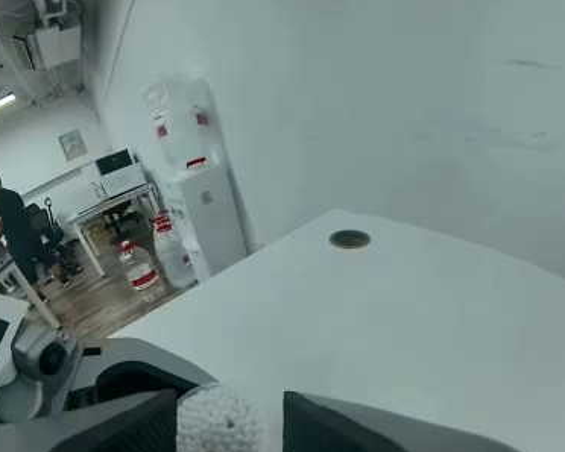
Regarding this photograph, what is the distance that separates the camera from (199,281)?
1.408m

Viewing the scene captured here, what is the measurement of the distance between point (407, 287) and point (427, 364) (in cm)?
11.2

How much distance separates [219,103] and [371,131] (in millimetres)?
733

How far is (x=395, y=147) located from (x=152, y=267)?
1667 millimetres

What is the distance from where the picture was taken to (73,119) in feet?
11.030

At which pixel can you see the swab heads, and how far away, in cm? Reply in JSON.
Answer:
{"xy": [219, 437], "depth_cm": 8.0}

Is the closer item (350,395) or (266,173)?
(350,395)

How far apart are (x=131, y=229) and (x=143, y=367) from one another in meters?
4.219

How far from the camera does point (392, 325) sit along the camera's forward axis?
0.233m

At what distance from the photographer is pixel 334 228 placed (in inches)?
18.00

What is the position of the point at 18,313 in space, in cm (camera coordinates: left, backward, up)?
(12.8, -6.1, -3.6)

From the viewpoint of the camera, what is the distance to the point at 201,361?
0.207 meters

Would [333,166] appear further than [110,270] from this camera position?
No

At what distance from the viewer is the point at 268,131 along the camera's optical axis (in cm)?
90.3

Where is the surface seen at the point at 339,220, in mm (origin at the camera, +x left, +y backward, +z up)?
(-116, -485, 12)

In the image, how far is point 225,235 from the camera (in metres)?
1.255

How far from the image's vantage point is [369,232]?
0.422 m

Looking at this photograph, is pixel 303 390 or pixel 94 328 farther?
pixel 94 328

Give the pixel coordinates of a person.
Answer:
(9, 217)
